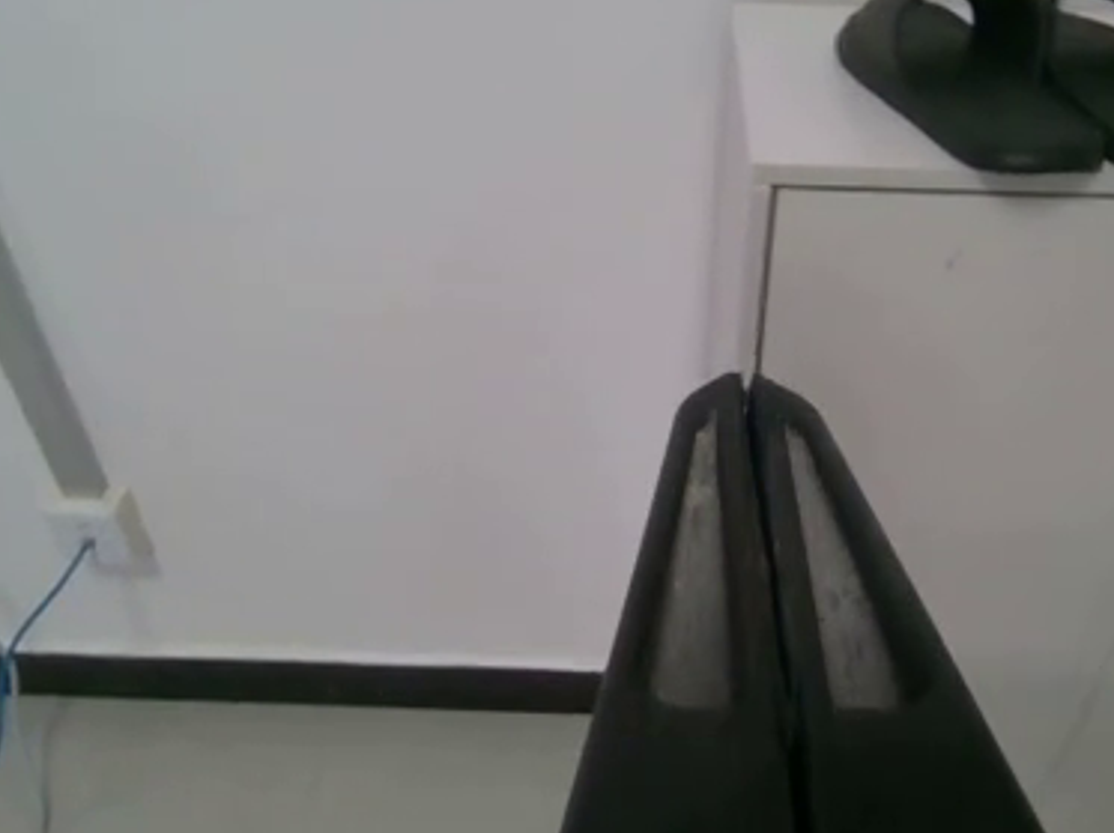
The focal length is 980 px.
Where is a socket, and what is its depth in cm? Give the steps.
Position in the image: (103, 518)
Opposite edges: (60, 543), (142, 527)
Span in the image = √((142 − 60)² + (543 − 527)²) = 84 px
Actual span ≈ 6.5 cm
Depth = focal length × actual span ÷ span in the image = 980 × 6.5 ÷ 84 = 75.8 cm
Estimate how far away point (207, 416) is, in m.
0.708
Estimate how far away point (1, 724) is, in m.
0.865
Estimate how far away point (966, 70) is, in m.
0.410
